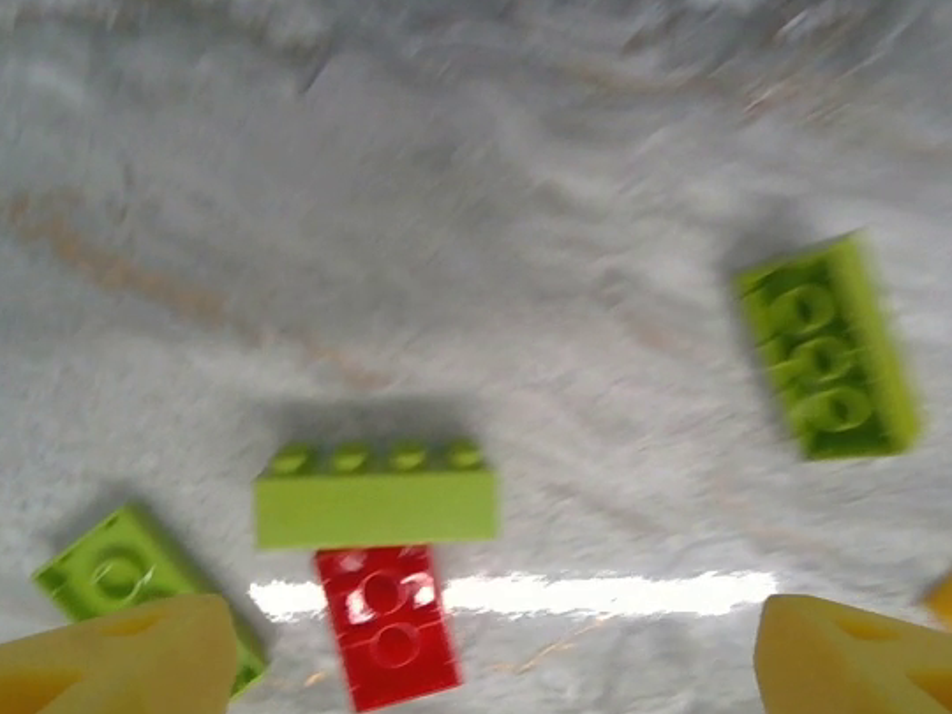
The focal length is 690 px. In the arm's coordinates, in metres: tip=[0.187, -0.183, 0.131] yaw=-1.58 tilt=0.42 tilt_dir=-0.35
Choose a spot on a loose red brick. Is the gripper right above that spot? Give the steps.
Loose red brick: at (388, 624)
Spot straight below the gripper: (444, 488)
Offset right in the picture ≈ -0.015 m
Offset up in the picture ≈ -0.040 m
Picture right, in the arm's axes = (cos(yaw), sin(yaw)) = (cos(-1.58), sin(-1.58)) = (-0.009, -1.000)
Picture up, in the arm's axes = (-sin(yaw), cos(yaw)) = (1.000, -0.009)
Move = offset right × picture right + offset up × picture up = -0.015 × (-0.009, -1.000) + (-0.040) × (1.000, -0.009) = (-0.040, 0.015) m
New position = tip + move = (0.187, -0.183) + (-0.040, 0.015) = (0.147, -0.168) m
Length of the move = √((-0.040)² + 0.015²) = 0.043 m
Lined up (within 0.02 m)? 0.043 ≥ 0.02, so no
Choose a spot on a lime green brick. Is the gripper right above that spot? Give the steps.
Lime green brick: at (376, 494)
Spot straight below the gripper: (444, 488)
Offset right in the picture ≈ -0.018 m
Offset up in the picture ≈ 0.000 m
Picture right, in the arm's axes = (cos(yaw), sin(yaw)) = (cos(-1.58), sin(-1.58)) = (-0.009, -1.000)
Picture up, in the arm's axes = (-sin(yaw), cos(yaw)) = (1.000, -0.009)
Move = offset right × picture right + offset up × picture up = -0.018 × (-0.009, -1.000) + 0.000 × (1.000, -0.009) = (0.000, 0.018) m
New position = tip + move = (0.187, -0.183) + (0.000, 0.018) = (0.187, -0.165) m
Length of the move = √(0.000² + 0.018²) = 0.018 m
Lined up (within 0.02 m)? 0.018 < 0.02, so yes
